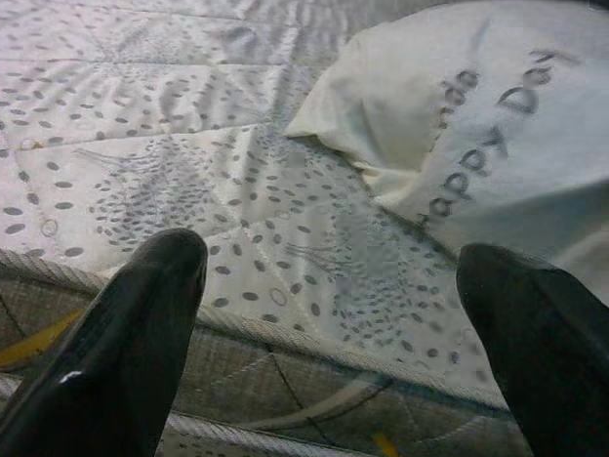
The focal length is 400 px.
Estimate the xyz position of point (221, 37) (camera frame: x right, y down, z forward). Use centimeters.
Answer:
(-9.4, -21.6, 45.2)

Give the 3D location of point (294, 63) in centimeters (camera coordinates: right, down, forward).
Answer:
(-1.2, -19.5, 47.2)

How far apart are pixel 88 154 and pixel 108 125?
0.120 ft

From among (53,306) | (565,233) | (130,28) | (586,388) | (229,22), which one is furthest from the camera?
(229,22)

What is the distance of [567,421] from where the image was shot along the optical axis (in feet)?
0.209

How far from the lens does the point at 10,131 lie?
0.836ft

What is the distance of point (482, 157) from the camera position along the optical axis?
281 millimetres

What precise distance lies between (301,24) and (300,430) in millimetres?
535

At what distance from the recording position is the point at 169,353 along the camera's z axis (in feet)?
0.253

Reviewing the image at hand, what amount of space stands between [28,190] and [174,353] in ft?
0.672

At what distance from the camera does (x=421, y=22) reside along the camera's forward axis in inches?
13.58

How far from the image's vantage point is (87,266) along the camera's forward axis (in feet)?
0.689

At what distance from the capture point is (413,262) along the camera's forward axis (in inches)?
11.81

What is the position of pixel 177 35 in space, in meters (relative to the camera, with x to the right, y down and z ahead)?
(-0.134, -0.203, 0.421)

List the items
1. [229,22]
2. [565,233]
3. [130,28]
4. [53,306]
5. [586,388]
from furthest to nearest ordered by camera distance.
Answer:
1. [229,22]
2. [130,28]
3. [565,233]
4. [53,306]
5. [586,388]

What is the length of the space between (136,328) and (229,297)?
164mm

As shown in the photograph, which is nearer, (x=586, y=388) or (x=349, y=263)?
(x=586, y=388)

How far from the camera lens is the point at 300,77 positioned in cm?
45.3

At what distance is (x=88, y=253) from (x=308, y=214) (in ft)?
0.479

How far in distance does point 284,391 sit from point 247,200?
0.130 m

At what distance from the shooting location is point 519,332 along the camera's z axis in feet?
0.245

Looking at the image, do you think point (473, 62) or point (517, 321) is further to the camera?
point (473, 62)
